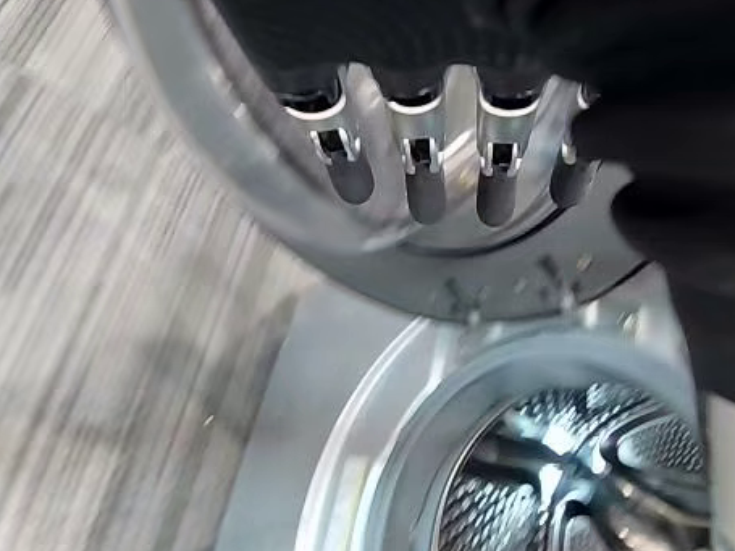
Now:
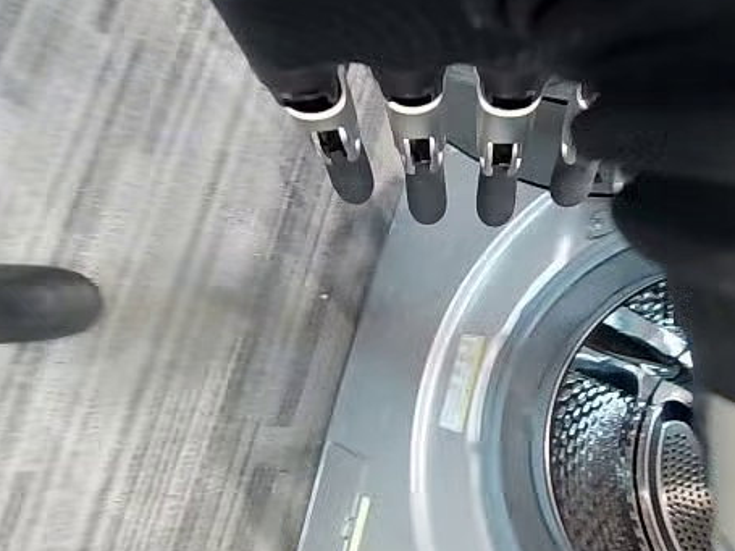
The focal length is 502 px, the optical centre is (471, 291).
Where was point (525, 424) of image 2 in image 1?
[408, 550]
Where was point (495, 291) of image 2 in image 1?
[377, 411]
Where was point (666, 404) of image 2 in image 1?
[568, 503]
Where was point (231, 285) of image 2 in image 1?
[99, 418]
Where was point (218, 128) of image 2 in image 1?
[94, 258]
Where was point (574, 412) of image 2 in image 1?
[476, 521]
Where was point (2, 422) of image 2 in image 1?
out of view
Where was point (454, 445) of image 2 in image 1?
out of view
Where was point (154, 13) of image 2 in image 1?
[30, 152]
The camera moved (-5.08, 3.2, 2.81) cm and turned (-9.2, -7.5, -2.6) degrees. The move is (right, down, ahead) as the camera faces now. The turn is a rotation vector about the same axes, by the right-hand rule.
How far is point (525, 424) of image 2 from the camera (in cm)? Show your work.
In image 1: (408, 550)
Lens distortion: small
Without the rotation = (408, 550) rotated by (9.2, 7.5, 2.6) degrees = (467, 452)
Shift in x = 467 − 525 = -58 px
Pixels from centre = 467 − 471 = -4 px
Depth = (focal length × move right − pixels from centre × move ahead) ÷ shift = (502 × (-5.08) − (-4) × 2.81) ÷ (-58) = (-2550.16 − (-11.24)) ÷ (-58) = -2538.92 ÷ (-58) = 43.8 cm
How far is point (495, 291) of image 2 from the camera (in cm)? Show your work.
In image 1: (377, 411)
Lens distortion: small
Without the rotation = (377, 411) rotated by (9.2, 7.5, 2.6) degrees = (442, 324)
Shift in x = 442 − 495 = -53 px
Pixels from centre = 442 − 471 = -29 px
Depth = (focal length × move right − pixels from centre × move ahead) ÷ shift = (502 × (-5.08) − (-29) × 2.81) ÷ (-53) = (-2550.16 − (-81.49)) ÷ (-53) = -2468.67 ÷ (-53) = 46.6 cm
